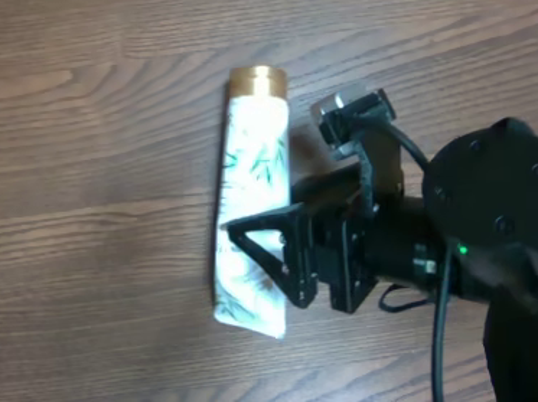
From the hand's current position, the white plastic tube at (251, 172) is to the right.
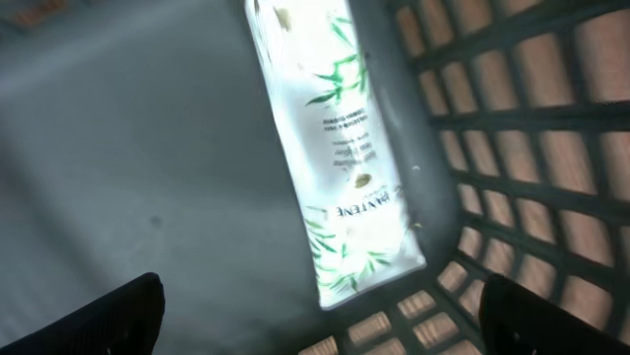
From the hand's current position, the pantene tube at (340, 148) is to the right.
